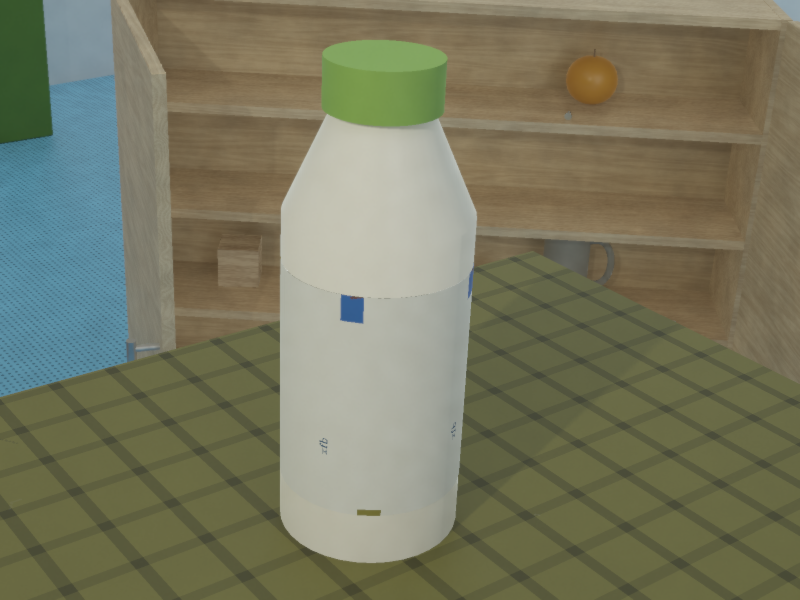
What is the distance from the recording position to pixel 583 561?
1.134 ft

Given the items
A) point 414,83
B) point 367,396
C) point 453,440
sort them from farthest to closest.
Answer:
point 453,440 → point 367,396 → point 414,83

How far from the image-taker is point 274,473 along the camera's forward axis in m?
0.38

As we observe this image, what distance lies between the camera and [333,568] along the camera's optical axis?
33.8cm

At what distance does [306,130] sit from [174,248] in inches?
10.85

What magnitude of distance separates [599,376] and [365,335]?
0.496ft

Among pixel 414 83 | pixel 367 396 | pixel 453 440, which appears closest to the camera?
pixel 414 83

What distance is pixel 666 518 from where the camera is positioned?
36.6cm

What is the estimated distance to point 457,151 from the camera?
1.83m

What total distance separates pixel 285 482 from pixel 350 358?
0.167 feet

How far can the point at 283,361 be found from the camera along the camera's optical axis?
0.33 m

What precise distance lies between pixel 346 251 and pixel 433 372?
0.04m

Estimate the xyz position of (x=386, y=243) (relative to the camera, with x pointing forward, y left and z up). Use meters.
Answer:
(0.303, 0.003, 0.013)

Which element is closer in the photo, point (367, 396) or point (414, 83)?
point (414, 83)

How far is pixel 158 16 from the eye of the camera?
177.1 cm

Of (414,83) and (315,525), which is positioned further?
(315,525)

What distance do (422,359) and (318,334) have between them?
26 mm

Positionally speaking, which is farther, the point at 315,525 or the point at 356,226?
the point at 315,525

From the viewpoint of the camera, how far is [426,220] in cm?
30.6

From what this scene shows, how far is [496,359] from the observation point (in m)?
0.45

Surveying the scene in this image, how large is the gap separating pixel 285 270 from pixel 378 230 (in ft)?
0.10

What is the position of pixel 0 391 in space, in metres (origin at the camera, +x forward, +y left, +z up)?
(2.159, 0.670, -0.154)

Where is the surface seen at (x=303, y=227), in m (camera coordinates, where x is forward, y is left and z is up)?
(0.310, 0.023, 0.017)
